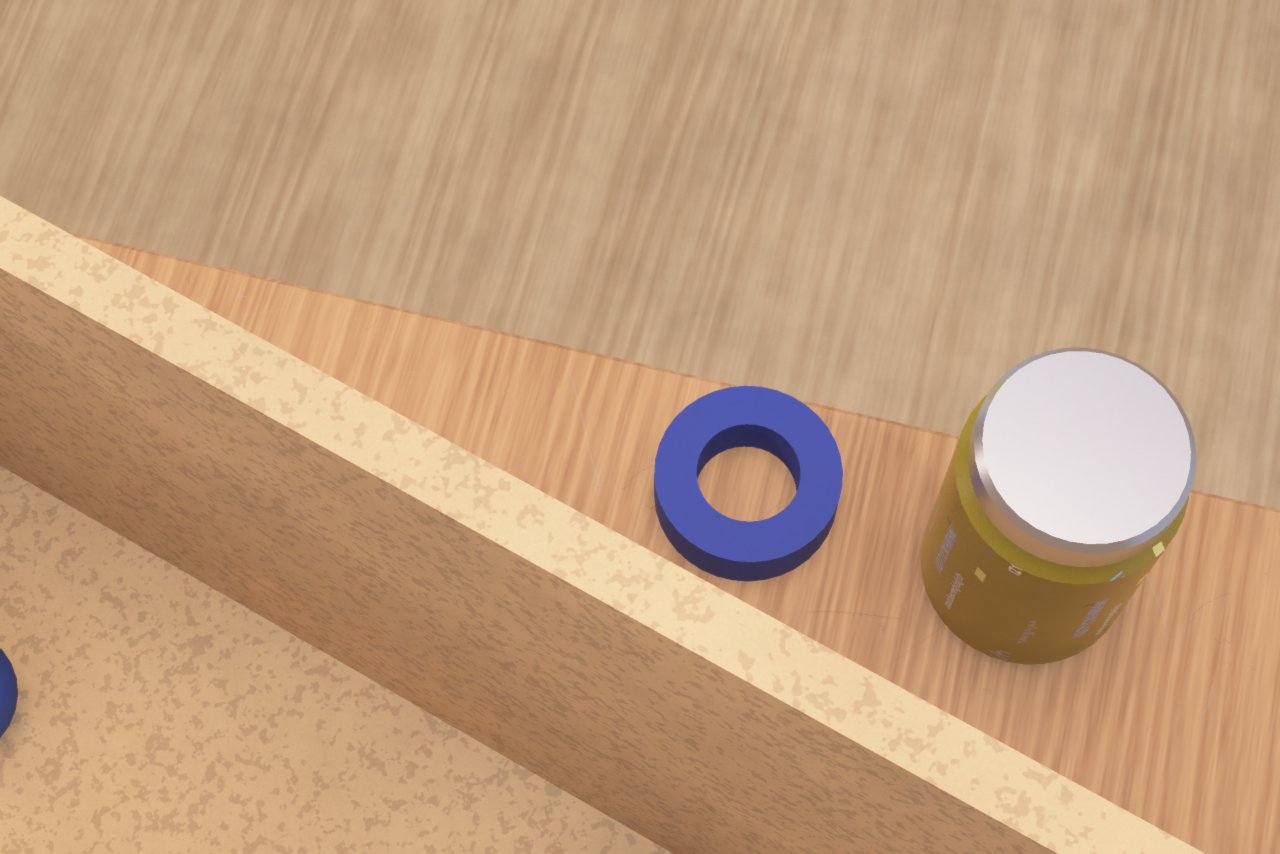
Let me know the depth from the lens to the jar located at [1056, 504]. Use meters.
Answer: From the viewpoint of this photo, the jar located at [1056, 504] is 0.547 metres away.
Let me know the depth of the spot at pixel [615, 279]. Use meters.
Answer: From the viewpoint of this photo, the spot at pixel [615, 279] is 1.480 metres away.
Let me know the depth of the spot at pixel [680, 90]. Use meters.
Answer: From the viewpoint of this photo, the spot at pixel [680, 90] is 1.538 metres away.
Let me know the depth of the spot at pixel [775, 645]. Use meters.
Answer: From the viewpoint of this photo, the spot at pixel [775, 645] is 0.414 metres away.
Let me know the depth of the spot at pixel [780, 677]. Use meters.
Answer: From the viewpoint of this photo, the spot at pixel [780, 677] is 0.411 metres away.
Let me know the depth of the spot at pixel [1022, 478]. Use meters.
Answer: From the viewpoint of this photo, the spot at pixel [1022, 478] is 0.550 metres away.
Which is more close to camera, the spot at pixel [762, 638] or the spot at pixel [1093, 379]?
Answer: The spot at pixel [762, 638] and the spot at pixel [1093, 379] differ in depth, and the closer of them is the spot at pixel [762, 638].
